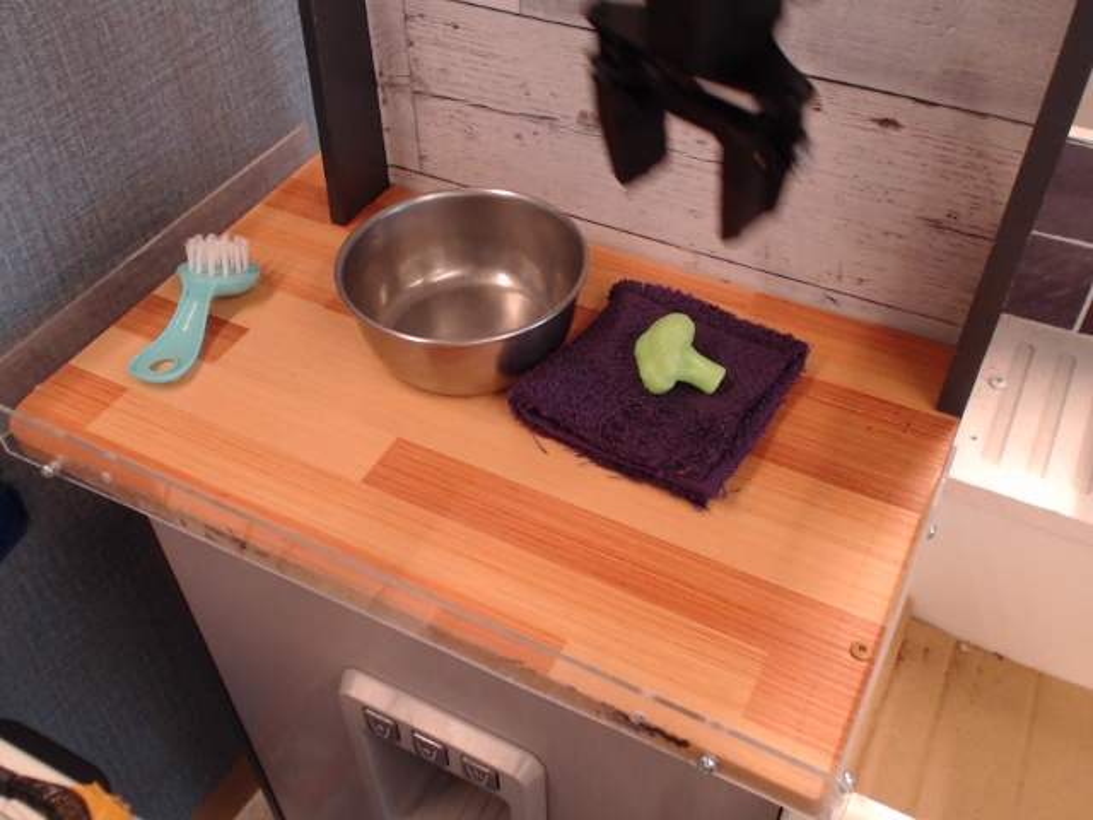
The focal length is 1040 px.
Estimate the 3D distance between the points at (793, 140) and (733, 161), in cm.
2.2
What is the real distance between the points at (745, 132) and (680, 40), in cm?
3.9
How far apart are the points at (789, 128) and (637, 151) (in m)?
0.084
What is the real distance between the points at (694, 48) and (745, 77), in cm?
2.0
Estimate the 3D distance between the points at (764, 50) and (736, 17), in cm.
1.5
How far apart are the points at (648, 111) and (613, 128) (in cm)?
1.8
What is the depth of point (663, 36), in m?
0.361
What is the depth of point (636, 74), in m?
0.396
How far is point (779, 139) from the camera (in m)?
0.357
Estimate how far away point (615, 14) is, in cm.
39.2
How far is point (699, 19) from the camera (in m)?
0.346
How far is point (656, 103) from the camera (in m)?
0.395
